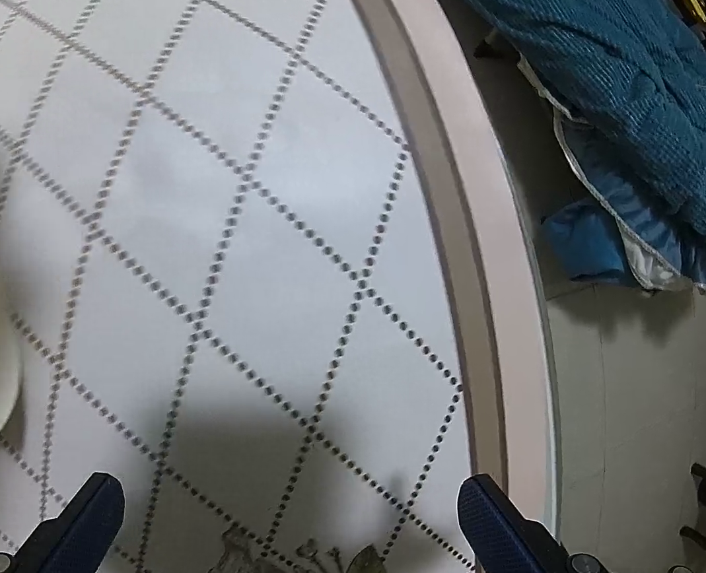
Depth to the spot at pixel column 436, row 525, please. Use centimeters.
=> approx. 17.3 cm
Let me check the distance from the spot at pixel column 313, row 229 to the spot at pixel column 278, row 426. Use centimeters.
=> approx. 8.2 cm
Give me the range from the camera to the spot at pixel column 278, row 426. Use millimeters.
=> approx. 159 mm
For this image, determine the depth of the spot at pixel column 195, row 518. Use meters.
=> approx. 0.151 m
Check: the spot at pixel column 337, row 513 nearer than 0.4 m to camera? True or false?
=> true
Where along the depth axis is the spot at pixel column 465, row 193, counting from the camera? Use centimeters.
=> approx. 17.5 cm
